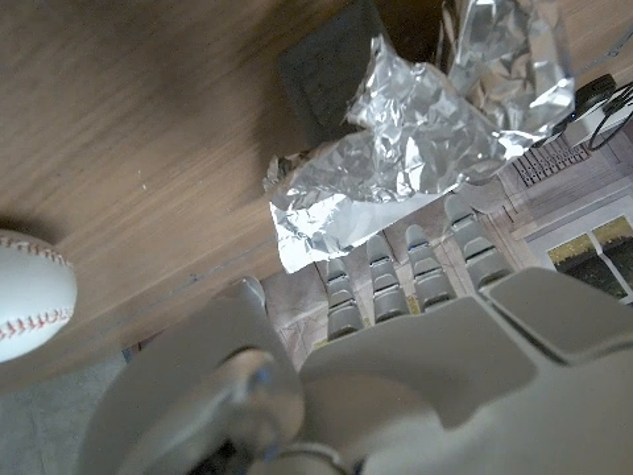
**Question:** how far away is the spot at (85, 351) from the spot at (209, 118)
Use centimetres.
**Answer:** I get 72.6 centimetres.

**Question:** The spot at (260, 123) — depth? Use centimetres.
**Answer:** Roughly 19.9 centimetres.

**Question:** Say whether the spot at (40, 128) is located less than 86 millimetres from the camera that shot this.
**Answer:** Nope.

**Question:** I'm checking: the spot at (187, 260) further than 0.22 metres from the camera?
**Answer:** Yep.

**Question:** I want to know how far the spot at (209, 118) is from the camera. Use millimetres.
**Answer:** Approximately 179 millimetres.

